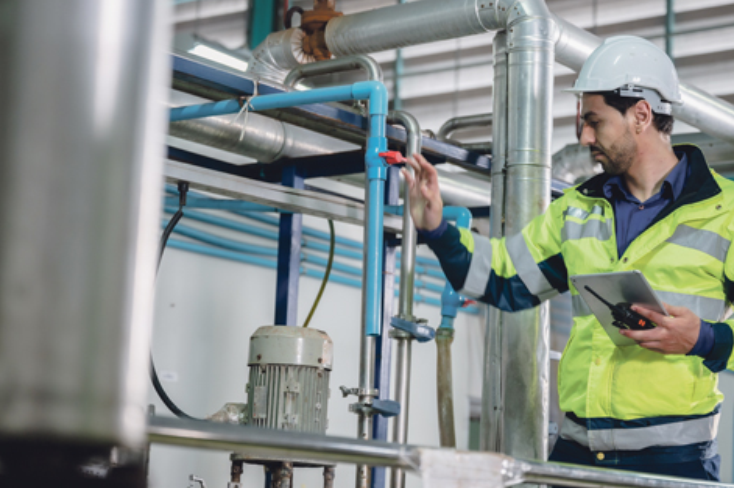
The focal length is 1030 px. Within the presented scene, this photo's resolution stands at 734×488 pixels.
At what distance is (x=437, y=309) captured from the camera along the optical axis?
666cm

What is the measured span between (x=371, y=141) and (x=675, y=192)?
106cm

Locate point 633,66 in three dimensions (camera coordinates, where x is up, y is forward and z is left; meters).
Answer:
(0.43, 2.48, -0.65)

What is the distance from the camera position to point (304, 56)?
15.9ft

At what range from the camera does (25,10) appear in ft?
1.75

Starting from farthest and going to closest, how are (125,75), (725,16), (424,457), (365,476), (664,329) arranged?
1. (725,16)
2. (365,476)
3. (664,329)
4. (424,457)
5. (125,75)

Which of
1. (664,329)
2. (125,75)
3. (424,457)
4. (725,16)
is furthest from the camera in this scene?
(725,16)

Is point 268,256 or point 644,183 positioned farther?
point 268,256

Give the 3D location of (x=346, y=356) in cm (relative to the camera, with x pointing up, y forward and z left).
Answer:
(-66, 604, 12)

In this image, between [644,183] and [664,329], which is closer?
[664,329]

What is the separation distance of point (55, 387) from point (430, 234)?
1891mm

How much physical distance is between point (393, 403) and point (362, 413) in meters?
0.11

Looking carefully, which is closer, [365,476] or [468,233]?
[468,233]

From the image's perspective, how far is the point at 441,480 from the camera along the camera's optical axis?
1120mm

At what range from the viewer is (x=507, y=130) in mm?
3270

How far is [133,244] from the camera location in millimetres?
548

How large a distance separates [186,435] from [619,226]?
1623 mm

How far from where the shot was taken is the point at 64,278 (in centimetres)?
52

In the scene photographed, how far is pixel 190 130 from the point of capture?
3.68 meters

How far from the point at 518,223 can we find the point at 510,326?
0.32 m

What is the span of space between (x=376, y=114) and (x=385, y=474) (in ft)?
5.06

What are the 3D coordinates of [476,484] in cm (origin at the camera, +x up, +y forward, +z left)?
(-27, 114, -12)

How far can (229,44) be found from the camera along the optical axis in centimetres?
827
